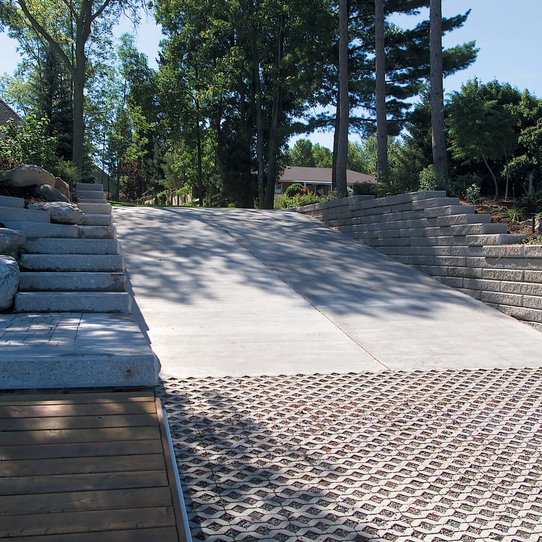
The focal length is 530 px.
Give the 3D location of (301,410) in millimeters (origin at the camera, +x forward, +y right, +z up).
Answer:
(3807, 222, -1005)

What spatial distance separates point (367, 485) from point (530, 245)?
5.14 m

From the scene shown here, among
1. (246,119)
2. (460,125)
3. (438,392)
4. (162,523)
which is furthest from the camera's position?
(246,119)

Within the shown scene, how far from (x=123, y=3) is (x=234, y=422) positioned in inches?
761

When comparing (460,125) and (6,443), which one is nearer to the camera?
(6,443)

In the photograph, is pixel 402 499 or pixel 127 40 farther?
pixel 127 40

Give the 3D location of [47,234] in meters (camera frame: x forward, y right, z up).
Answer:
(6.54, -2.77, 0.45)

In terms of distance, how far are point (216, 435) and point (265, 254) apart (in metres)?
6.40

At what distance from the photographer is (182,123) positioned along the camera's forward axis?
31.1m

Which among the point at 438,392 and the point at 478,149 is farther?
the point at 478,149

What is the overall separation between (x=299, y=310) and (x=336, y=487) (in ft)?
12.8

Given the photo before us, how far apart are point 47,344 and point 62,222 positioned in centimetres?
349

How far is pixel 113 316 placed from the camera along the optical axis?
5.03 meters

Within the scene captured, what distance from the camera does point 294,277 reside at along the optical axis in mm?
8328

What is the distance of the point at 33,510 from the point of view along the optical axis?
82.0 inches

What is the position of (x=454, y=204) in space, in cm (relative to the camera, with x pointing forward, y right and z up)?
(882, 306, 110)

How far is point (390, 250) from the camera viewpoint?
1026 centimetres

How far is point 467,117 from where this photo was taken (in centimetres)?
1034

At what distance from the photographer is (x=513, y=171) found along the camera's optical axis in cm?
1246

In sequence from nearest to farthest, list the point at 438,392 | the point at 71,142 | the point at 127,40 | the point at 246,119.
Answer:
the point at 438,392
the point at 71,142
the point at 246,119
the point at 127,40

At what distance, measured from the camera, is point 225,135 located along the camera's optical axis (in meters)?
29.0

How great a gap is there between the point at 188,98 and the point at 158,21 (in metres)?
4.89

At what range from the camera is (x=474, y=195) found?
32.5 ft
